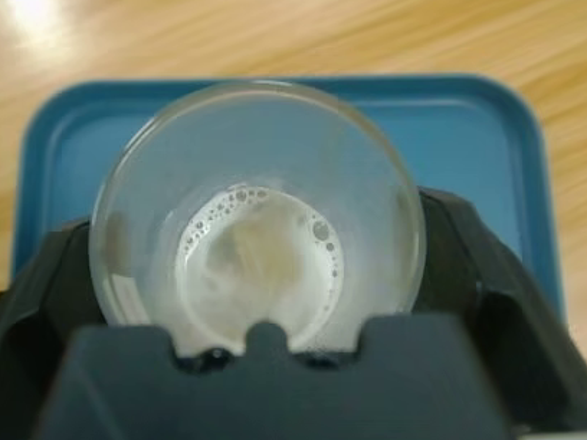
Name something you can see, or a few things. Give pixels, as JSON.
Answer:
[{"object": "clear glass", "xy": [259, 216]}]

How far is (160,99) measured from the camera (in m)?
0.21

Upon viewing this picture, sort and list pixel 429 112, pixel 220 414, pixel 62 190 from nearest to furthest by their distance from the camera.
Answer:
pixel 220 414 < pixel 62 190 < pixel 429 112

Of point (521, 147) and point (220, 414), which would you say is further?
point (521, 147)

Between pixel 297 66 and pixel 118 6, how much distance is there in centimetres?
9.9

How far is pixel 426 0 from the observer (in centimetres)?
23.2

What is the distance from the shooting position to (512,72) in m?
0.23

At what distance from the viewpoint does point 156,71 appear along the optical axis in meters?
0.21

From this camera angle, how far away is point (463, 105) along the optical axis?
21.8cm

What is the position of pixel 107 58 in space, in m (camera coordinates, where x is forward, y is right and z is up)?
(0.214, -0.095, 0.083)

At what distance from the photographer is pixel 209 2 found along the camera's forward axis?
0.734 feet

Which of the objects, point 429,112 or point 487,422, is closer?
point 487,422

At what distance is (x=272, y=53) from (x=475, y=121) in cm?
10.5

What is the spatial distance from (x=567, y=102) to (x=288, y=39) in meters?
0.14

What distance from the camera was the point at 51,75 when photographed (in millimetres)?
210

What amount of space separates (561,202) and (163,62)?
206 mm

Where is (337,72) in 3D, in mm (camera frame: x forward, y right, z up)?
(220, 22, 74)

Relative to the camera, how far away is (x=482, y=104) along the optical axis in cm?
21.6
